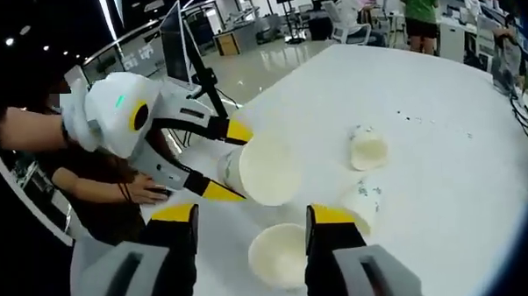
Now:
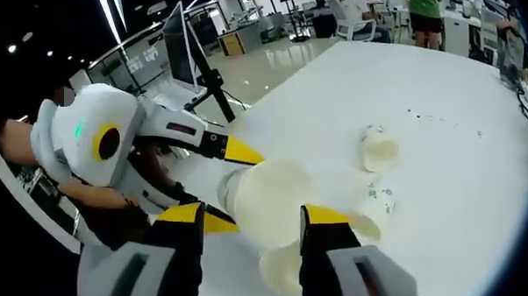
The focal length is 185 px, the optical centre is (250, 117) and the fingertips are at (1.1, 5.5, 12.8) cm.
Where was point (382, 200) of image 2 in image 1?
[372, 199]
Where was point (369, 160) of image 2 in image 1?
[358, 159]
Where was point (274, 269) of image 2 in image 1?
[263, 256]
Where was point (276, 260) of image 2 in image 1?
[264, 246]
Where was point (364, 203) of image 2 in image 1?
[354, 200]
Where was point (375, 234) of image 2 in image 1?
[366, 230]
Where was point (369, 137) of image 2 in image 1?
[358, 136]
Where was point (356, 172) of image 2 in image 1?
[345, 171]
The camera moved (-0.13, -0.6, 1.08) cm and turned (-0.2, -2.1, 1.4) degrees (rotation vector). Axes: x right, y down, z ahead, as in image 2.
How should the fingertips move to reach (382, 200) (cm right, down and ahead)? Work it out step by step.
In image 1: (372, 199)
Lens distortion: too large to triangulate
Depth ≈ 17.6 cm
Right of the camera ≈ 17.0 cm
Down from the camera ≈ 10.8 cm
Offset = (right, down, depth) - fingertips = (17.0, 10.8, 17.6) - (1.1, 5.5, 12.8) = (15.9, 5.3, 4.8) cm
Between the fingers? no
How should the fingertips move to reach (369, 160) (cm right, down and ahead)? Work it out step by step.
In image 1: (358, 159)
Lens distortion: too large to triangulate
Depth ≈ 28.1 cm
Right of the camera ≈ 21.6 cm
Down from the camera ≈ 7.8 cm
Offset = (right, down, depth) - fingertips = (21.6, 7.8, 28.1) - (1.1, 5.5, 12.8) = (20.5, 2.3, 15.3) cm
Between the fingers? no
